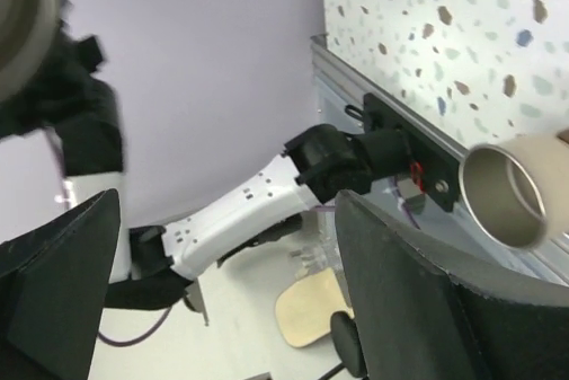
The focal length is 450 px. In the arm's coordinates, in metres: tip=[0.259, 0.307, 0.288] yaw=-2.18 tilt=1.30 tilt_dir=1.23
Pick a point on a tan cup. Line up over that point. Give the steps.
Tan cup: at (518, 188)
Going straight down, the gripper lands: right of the picture
Gap right in the picture ≈ 0.000 m
Gap up in the picture ≈ -0.184 m
Picture right, in the arm's axes = (cos(yaw), sin(yaw)) = (cos(-2.18), sin(-2.18)) = (-0.572, -0.820)
Picture up, in the arm's axes = (-sin(yaw), cos(yaw)) = (0.820, -0.572)
Move = gap right × picture right + gap up × picture up = 0.000 × (-0.572, -0.820) + (-0.184) × (0.820, -0.572) = (-0.151, 0.105) m
New position = tip + move = (0.259, 0.307) + (-0.151, 0.105) = (0.108, 0.412) m
Distance to move = √((-0.151)² + 0.105²) = 0.184 m
Lined up before the move (within 0.02 m)? 0.184 ≥ 0.02, so no
